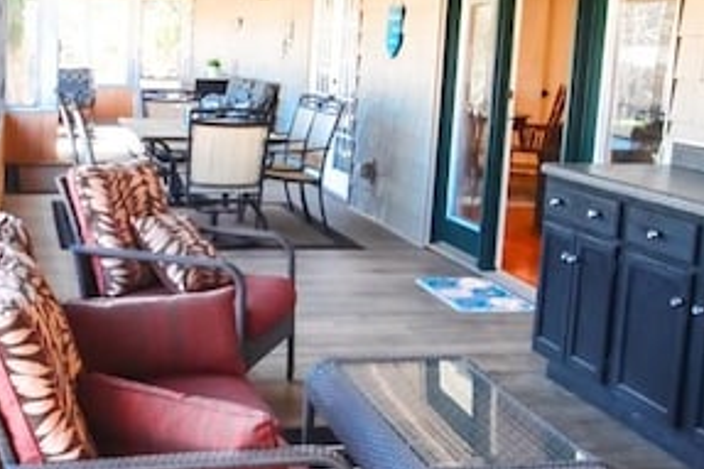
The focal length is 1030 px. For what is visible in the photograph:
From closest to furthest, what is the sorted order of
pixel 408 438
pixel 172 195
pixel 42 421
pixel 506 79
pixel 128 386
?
pixel 42 421, pixel 128 386, pixel 408 438, pixel 506 79, pixel 172 195

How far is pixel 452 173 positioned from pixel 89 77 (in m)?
8.43

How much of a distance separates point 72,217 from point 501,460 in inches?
79.6

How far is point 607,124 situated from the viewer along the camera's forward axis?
18.4 ft

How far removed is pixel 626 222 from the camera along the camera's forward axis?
4.14 meters

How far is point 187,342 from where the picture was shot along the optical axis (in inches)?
124

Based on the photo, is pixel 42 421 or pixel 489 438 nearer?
pixel 42 421

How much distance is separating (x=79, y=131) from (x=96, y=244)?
4.08 meters

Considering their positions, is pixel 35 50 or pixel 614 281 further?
pixel 35 50

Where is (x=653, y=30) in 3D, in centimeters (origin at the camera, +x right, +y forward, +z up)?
(148, 519, 101)

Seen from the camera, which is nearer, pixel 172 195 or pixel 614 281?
pixel 614 281

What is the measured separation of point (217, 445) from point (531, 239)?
5.97 meters

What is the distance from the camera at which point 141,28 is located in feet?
54.2

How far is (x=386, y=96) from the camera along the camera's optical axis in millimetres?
8398

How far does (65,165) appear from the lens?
35.7 feet

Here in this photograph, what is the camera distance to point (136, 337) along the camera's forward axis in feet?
10.0

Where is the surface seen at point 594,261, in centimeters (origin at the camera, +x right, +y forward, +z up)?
(99, 435, -11)

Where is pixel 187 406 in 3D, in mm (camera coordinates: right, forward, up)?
(-370, 2297, -384)

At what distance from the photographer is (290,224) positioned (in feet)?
27.0

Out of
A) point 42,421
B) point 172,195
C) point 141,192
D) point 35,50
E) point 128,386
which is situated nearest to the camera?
point 42,421

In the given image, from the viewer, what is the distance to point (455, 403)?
3.25 metres

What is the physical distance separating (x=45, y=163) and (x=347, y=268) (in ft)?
17.6

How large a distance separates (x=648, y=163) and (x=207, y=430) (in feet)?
11.5
